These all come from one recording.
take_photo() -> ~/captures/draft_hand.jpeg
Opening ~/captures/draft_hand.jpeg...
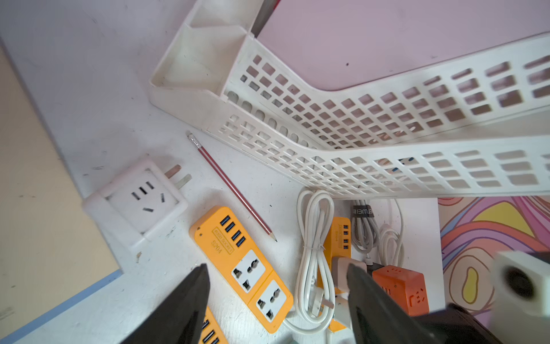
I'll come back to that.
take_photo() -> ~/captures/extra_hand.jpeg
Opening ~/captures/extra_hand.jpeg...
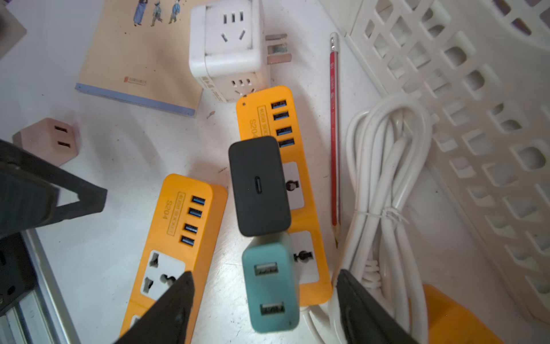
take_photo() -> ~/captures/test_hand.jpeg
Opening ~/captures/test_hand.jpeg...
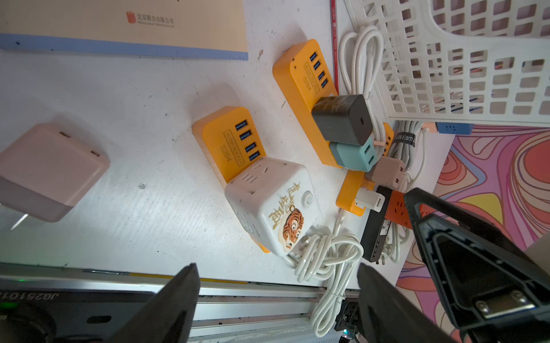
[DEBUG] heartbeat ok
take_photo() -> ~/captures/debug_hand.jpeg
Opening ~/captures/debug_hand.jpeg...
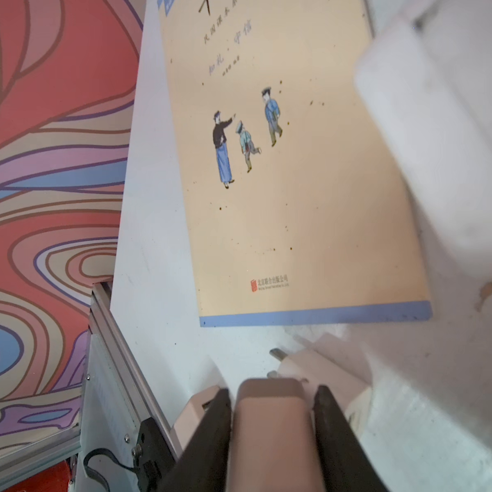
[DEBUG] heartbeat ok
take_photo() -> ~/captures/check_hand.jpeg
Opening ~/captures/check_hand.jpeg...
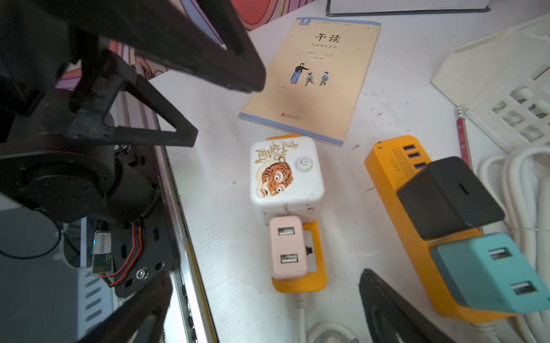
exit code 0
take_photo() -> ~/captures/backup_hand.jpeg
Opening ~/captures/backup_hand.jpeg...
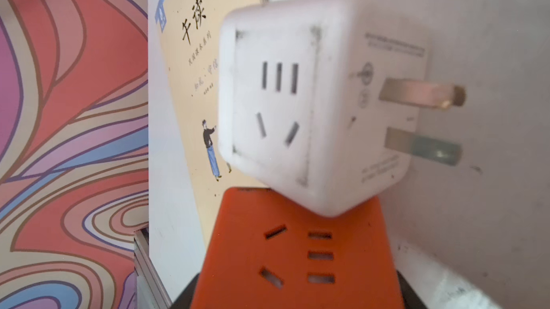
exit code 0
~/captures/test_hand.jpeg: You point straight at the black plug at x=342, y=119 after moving 68 millimeters to the right and 42 millimeters up.
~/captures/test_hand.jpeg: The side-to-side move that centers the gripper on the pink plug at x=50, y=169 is 137 millimeters to the left.
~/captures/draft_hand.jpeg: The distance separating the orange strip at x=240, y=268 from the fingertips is 150 millimeters.
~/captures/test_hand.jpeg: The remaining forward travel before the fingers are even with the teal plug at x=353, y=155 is 151 millimeters.
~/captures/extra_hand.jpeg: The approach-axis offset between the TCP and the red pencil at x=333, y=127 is 114 millimeters.
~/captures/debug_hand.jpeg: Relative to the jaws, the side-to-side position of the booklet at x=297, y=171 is 11 millimeters to the right.
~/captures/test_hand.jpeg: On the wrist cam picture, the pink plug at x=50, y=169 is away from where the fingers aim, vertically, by 36 millimeters up.
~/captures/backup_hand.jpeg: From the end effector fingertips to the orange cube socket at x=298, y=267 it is 28 millimeters.
